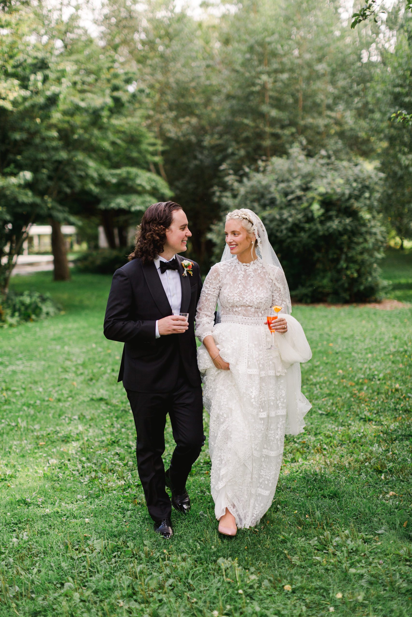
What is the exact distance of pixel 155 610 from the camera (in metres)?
2.86

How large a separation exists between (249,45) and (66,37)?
801 cm

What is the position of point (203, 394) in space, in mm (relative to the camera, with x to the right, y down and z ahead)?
(-21, 686, 3850)

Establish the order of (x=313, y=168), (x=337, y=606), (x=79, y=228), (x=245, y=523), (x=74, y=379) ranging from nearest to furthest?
(x=337, y=606), (x=245, y=523), (x=74, y=379), (x=313, y=168), (x=79, y=228)

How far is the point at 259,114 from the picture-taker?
69.5ft

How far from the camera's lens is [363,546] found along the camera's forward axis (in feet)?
10.8

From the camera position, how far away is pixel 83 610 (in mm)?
2879

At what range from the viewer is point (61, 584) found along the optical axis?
319 centimetres

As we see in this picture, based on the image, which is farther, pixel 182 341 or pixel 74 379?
pixel 74 379

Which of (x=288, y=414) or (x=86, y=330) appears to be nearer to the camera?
(x=288, y=414)

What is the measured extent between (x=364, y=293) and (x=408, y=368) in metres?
7.64

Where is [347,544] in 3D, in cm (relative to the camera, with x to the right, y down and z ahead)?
(98, 164, 335)

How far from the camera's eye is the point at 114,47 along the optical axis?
62.3 feet

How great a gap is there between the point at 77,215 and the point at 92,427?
838 inches

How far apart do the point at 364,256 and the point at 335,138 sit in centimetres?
965

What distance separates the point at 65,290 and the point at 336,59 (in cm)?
1531

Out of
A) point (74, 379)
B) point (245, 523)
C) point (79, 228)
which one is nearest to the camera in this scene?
point (245, 523)

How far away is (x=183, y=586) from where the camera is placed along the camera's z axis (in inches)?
120

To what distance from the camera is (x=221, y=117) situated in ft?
73.0

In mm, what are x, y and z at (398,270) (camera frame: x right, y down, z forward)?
(9662, -1905, 24266)

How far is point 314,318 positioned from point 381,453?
7.42 m

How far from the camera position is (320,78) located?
2116 cm

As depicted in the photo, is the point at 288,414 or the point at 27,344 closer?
the point at 288,414
